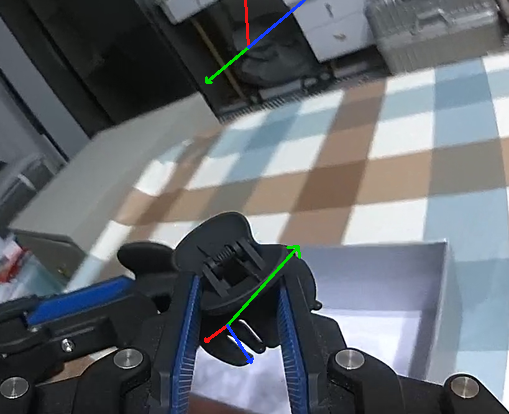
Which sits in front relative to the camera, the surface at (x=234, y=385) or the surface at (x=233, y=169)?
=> The surface at (x=234, y=385) is nearer the lens.
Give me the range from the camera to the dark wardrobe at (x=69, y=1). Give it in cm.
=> It's roughly 185.2 centimetres from the lens.
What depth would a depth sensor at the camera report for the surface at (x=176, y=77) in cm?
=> About 200.8 centimetres.
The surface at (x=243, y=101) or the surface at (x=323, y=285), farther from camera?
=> the surface at (x=243, y=101)
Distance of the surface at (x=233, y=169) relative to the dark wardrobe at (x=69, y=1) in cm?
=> ~210.3 centimetres
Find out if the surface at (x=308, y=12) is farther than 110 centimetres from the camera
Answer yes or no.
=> yes
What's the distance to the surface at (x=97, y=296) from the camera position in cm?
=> The camera is 17.1 centimetres from the surface at (x=97, y=296).
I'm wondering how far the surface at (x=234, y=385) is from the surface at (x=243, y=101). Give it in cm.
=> I get 199.3 centimetres.
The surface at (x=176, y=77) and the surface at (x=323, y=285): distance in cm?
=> Around 199.5 centimetres, point to point.
